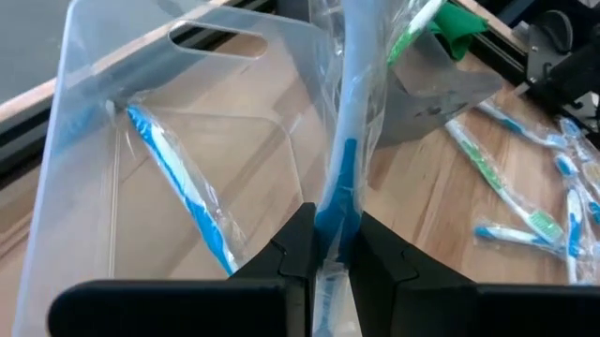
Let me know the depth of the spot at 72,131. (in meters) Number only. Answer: 0.172
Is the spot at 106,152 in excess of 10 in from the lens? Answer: Nope
